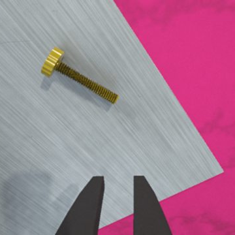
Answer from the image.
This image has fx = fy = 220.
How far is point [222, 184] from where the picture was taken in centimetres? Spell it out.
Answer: twenty-one centimetres
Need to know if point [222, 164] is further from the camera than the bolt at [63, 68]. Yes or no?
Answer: yes
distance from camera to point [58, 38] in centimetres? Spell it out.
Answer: fifteen centimetres
